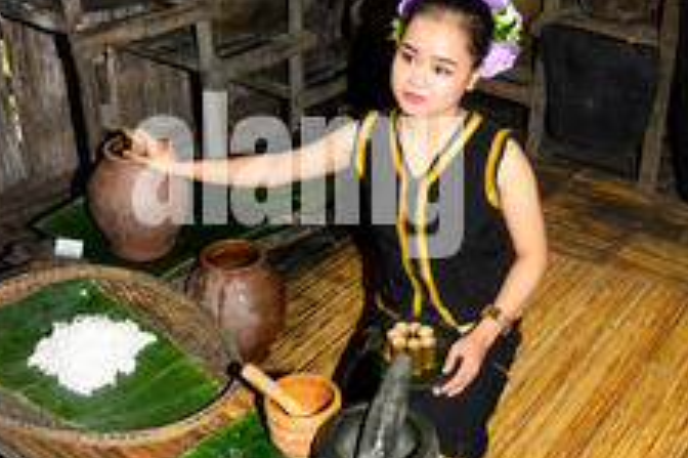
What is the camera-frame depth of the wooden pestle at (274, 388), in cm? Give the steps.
Edge pixels: (241, 365), (307, 415)
Actual span across the view ≈ 21.7 cm
Span in pixels = √((307 - 241)² + (415 - 365)²) = 83 px
Focal length ≈ 860 px
Depth = focal length × actual span / span in pixels = 860 × 21.7 / 83 = 224.8 cm
